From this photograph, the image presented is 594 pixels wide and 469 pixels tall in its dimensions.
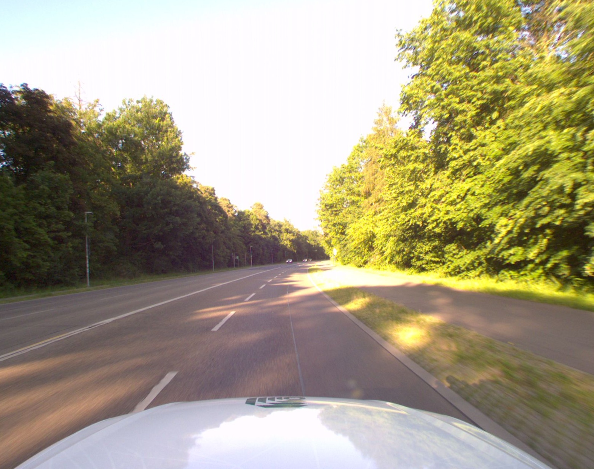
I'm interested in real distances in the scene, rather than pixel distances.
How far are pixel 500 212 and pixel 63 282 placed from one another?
26299 mm

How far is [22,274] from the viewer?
1985 cm

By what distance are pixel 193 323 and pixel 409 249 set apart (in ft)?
61.1

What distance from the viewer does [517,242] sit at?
1502 cm

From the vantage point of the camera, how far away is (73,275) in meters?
26.2

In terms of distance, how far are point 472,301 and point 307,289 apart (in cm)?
855

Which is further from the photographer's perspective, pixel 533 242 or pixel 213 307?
pixel 533 242

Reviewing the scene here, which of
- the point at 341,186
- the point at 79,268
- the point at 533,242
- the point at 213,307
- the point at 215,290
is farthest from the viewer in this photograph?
the point at 341,186

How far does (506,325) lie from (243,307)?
7.10 meters

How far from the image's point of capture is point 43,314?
10.3 meters

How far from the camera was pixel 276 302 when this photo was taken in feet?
42.5

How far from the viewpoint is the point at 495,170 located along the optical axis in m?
15.2

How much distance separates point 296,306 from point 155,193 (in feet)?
91.5

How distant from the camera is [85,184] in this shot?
97.1 ft

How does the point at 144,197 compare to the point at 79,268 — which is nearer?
the point at 79,268

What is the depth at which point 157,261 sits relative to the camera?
40130 millimetres

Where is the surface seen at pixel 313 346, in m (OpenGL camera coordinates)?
(0.27, -1.94, -6.34)

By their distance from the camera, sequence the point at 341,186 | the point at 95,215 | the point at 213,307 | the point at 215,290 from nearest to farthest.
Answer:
the point at 213,307 < the point at 215,290 < the point at 95,215 < the point at 341,186

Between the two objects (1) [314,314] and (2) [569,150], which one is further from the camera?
(2) [569,150]

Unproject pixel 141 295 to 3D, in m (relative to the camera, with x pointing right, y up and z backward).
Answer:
(-7.33, -2.80, -16.43)

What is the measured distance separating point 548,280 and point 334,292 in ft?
25.7

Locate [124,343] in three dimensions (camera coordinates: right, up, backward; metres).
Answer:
(-3.30, -2.03, -6.59)

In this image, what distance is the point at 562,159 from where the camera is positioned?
1144cm
